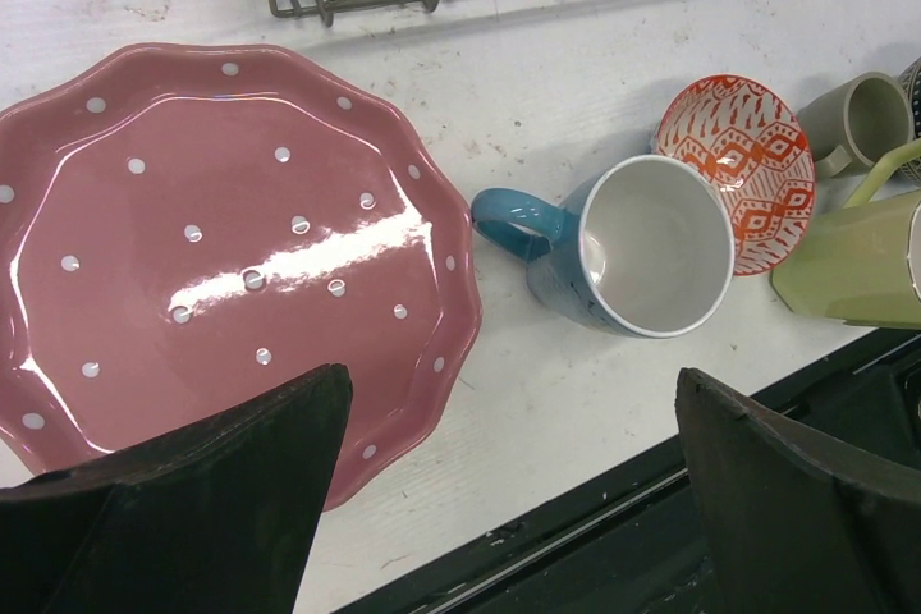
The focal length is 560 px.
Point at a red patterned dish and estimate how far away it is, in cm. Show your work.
Position in the image: (727, 131)
Edge pixels: (693, 85), (796, 243)
Size in the image = sqrt((796 - 693)^2 + (243 - 85)^2) = 189 px
Real size ≈ 11.5 cm
Depth = focal length * real size / size in the image = 560 * 11.5 / 189 = 34.1 cm
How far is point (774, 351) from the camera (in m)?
0.41
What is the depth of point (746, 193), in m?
0.37
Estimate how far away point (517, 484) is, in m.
0.33
